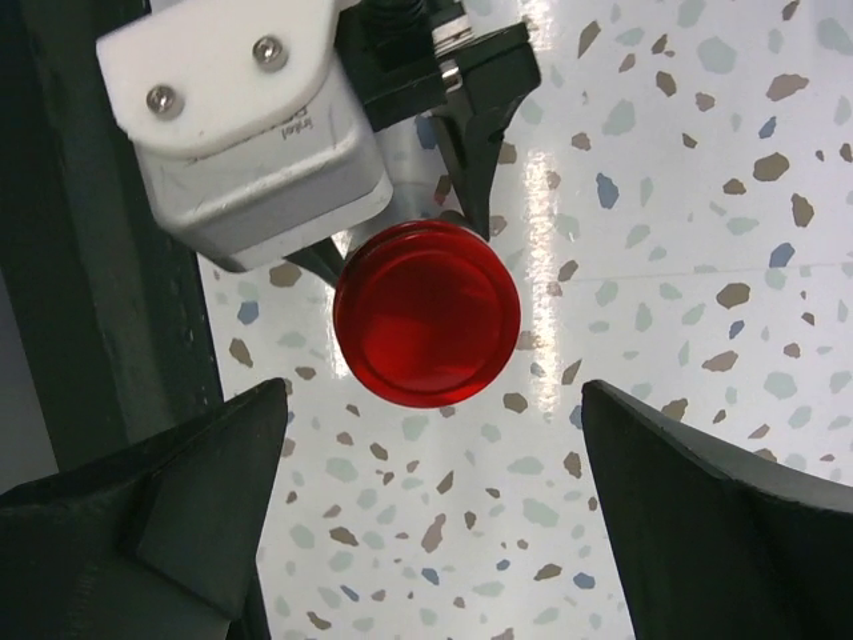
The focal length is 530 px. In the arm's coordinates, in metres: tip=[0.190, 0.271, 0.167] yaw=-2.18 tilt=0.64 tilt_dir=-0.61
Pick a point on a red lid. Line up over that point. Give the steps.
Red lid: pixel (428, 312)
Going straight down, the gripper lands at: (433, 360)
Gap right in the picture ~ -0.001 m
Gap up in the picture ~ 0.016 m
Picture right, in the arm's axes = (cos(yaw), sin(yaw)) = (cos(-2.18), sin(-2.18)) = (-0.572, -0.820)
Picture up, in the arm's axes = (-sin(yaw), cos(yaw)) = (0.820, -0.572)
Move = gap right * picture right + gap up * picture up = -0.001 * (-0.572, -0.820) + 0.016 * (0.820, -0.572) = (0.014, -0.008) m
Goal = tip + move = (0.190, 0.271) + (0.014, -0.008) = (0.204, 0.263) m
Distance to move = sqrt(0.014**2 + (-0.008)**2) = 0.016 m
Lined up before moving (within 0.02 m)? 0.016 < 0.02, so yes
